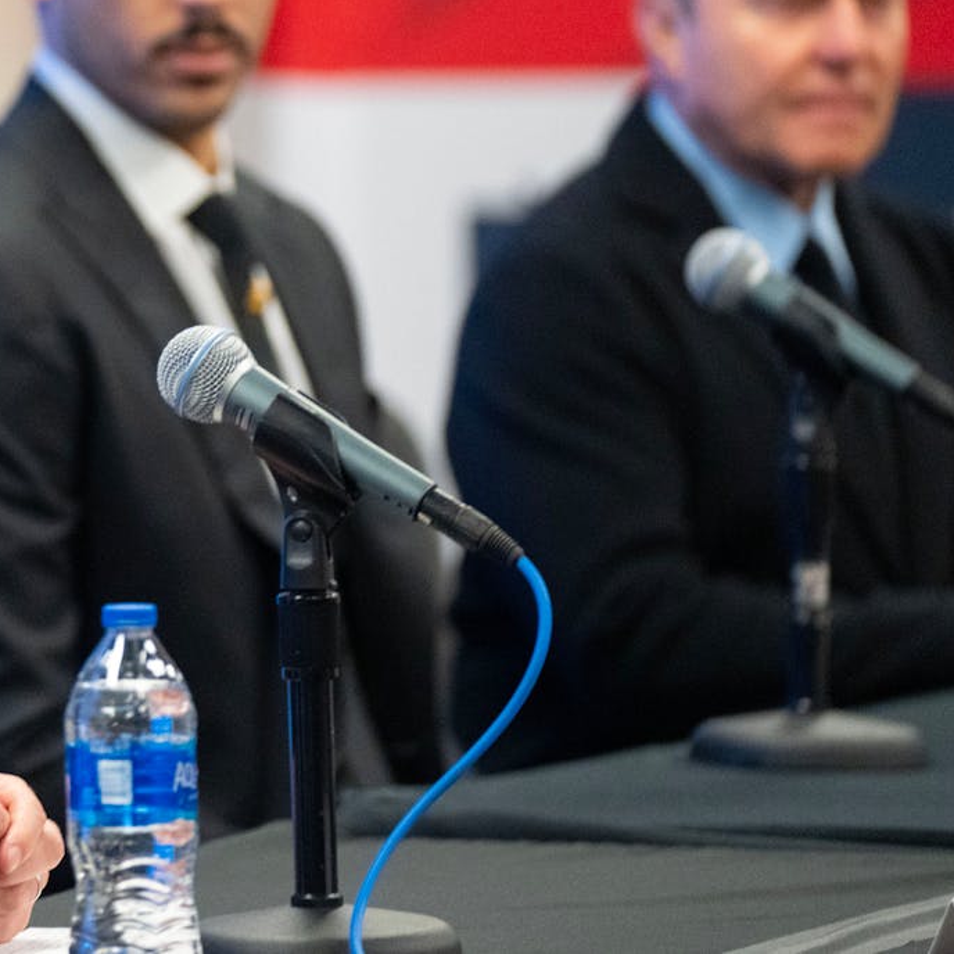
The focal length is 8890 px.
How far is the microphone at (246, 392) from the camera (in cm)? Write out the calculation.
Edges: (156, 378), (519, 547)
Real size parallel to the image plane ~ 19.9 cm
Size in pixels = sqrt((519 - 156)**2 + (547 - 378)**2) = 400 px
Distance = focal length * real size / size in pixels = 8890 * 19.9 / 400 = 442.3 cm
